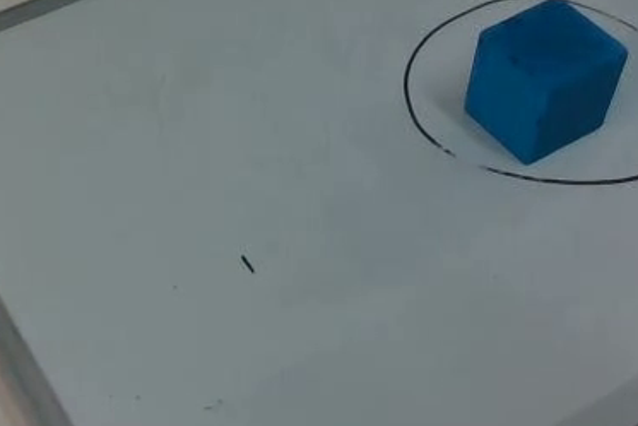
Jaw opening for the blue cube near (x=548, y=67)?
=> Probably around 76 mm.
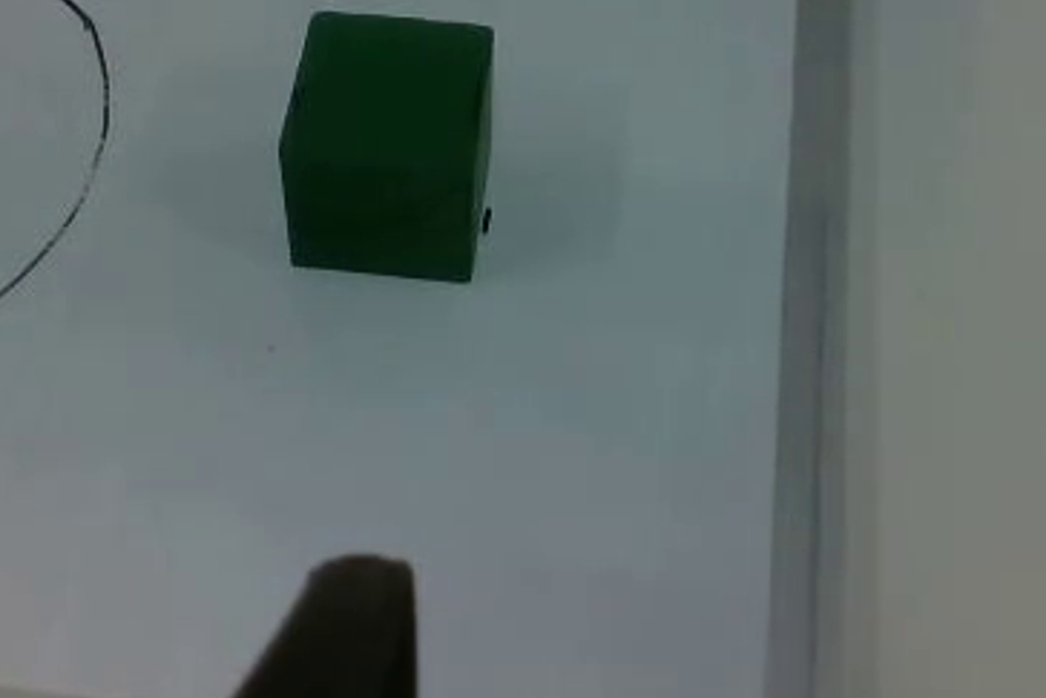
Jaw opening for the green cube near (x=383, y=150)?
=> Probably around 51 mm.
